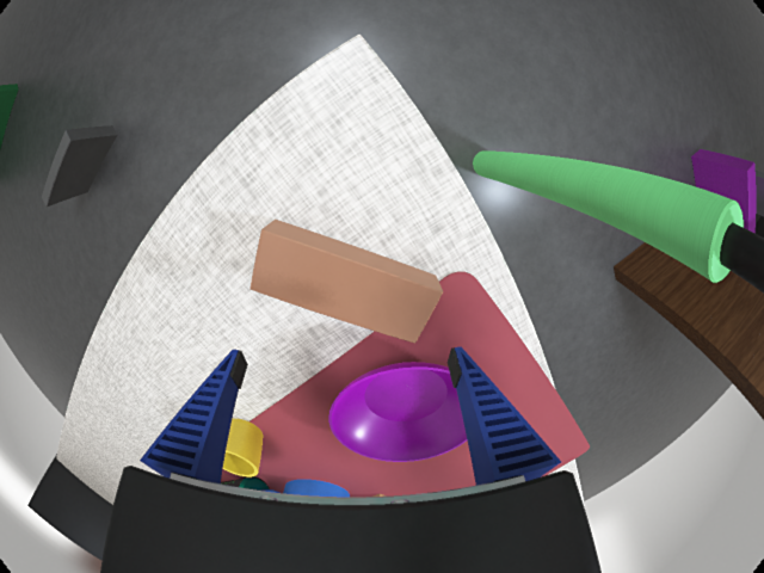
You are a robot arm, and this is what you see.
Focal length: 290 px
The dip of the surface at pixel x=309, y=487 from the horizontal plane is 86°.
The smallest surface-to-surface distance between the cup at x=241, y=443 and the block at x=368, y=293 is 15.9 cm.
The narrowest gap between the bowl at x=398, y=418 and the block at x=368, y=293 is 1.3 cm.
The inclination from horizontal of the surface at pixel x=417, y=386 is 0°.
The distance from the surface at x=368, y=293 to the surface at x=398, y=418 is 13.1 cm.
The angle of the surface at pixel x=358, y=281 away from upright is 90°.
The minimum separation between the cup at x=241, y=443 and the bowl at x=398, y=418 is 9.0 cm.
